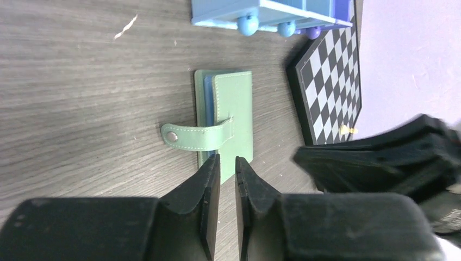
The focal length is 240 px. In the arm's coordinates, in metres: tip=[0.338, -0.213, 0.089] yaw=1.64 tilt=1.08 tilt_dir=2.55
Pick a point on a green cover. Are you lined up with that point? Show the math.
Green cover: pixel (226, 138)
Spot straight below the gripper: (159, 146)
Offset right in the image: about 0.050 m
Offset up in the image: about 0.005 m
Image right, in the arm's axes = (cos(yaw), sin(yaw)) = (cos(1.64), sin(1.64)) = (-0.069, 0.998)
Image up, in the arm's axes = (-sin(yaw), cos(yaw)) = (-0.998, -0.069)
Move = offset right * image right + offset up * image up = 0.050 * (-0.069, 0.998) + 0.005 * (-0.998, -0.069) = (-0.008, 0.050) m
Target = tip + move = (0.338, -0.213) + (-0.008, 0.050) = (0.330, -0.163) m
Distance to move = sqrt((-0.008)^2 + 0.050^2) = 0.051 m
Lined up (within 0.02 m)? 0.051 >= 0.02, so no
